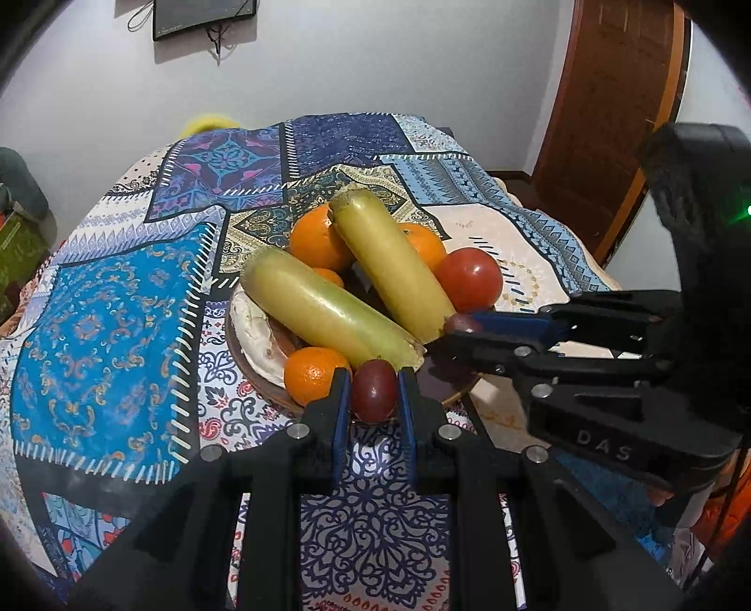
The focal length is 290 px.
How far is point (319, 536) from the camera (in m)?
0.114
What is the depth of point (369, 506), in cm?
12.9
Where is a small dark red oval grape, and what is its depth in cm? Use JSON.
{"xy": [373, 396], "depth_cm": 10.9}
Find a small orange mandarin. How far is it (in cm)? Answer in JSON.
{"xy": [312, 375], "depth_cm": 12.9}
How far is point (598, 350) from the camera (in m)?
0.204
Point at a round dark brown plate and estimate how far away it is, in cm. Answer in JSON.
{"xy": [463, 389], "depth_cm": 14.8}
